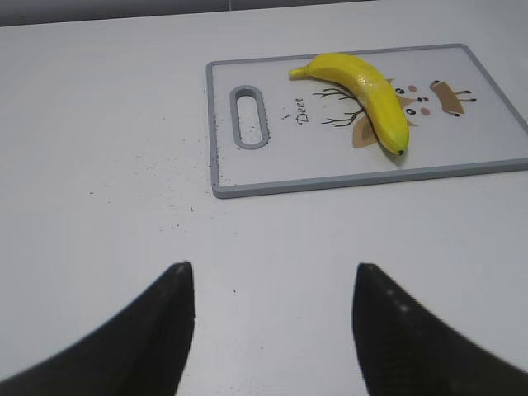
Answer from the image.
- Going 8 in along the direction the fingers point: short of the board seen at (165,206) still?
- Yes.
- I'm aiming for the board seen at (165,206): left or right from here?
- Left.
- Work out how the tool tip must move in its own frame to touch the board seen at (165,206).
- Left by 4.1 in, down by 3.5 in, forward by 10.7 in.
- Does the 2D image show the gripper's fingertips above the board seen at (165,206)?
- No.
